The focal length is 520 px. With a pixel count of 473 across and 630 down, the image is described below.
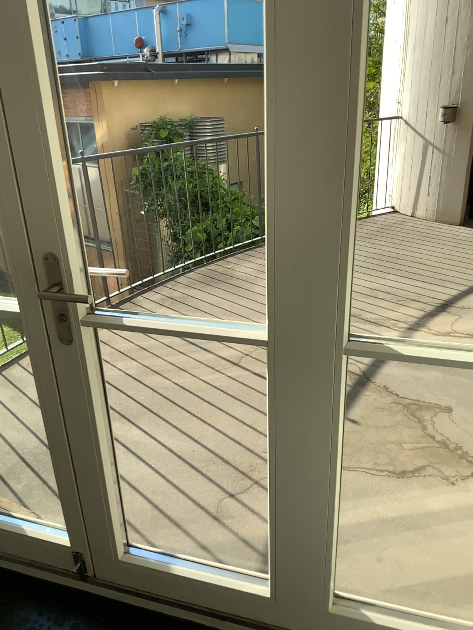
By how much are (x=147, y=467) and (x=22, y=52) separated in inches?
63.4

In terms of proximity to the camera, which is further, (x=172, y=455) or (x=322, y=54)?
(x=172, y=455)

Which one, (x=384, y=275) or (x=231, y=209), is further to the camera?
(x=231, y=209)

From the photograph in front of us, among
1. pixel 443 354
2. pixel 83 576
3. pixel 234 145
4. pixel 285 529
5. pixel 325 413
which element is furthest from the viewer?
pixel 234 145

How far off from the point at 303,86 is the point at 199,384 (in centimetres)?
193

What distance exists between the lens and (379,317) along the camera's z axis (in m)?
2.38

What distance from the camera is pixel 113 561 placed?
1.56 meters

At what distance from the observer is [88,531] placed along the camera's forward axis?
5.10 ft

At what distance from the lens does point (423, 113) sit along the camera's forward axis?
1.98m

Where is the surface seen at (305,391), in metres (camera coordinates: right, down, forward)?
(0.15, 0.17, 1.14)

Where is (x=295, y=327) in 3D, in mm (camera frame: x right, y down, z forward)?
(121, 29, 1086)

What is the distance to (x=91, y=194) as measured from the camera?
2.65m

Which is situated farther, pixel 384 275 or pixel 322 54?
pixel 384 275

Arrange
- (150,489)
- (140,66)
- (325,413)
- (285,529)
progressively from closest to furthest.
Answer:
1. (325,413)
2. (285,529)
3. (150,489)
4. (140,66)

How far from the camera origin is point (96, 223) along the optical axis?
270cm

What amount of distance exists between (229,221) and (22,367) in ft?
7.56

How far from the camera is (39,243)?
119 cm

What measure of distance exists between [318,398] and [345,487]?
103 centimetres

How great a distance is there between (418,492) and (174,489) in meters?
0.93

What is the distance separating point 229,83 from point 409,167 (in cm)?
221

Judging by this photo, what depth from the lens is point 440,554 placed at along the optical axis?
5.70 ft

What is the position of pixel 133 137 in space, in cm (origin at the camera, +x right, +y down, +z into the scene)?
(-59, -99, 296)

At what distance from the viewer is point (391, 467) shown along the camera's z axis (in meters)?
2.12
